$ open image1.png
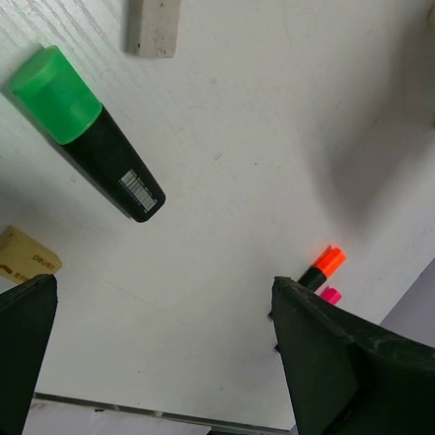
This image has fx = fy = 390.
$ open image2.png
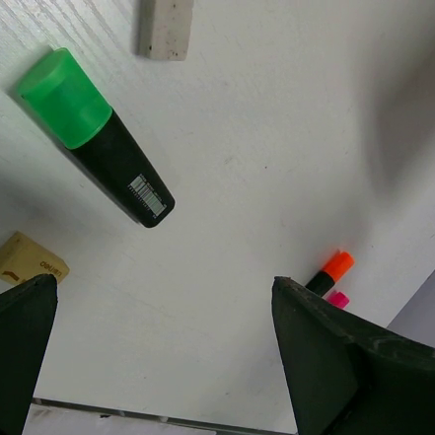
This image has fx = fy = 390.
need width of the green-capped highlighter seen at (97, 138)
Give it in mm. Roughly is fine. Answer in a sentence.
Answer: The physical width of the green-capped highlighter seen at (97, 138) comes out to 27 mm.
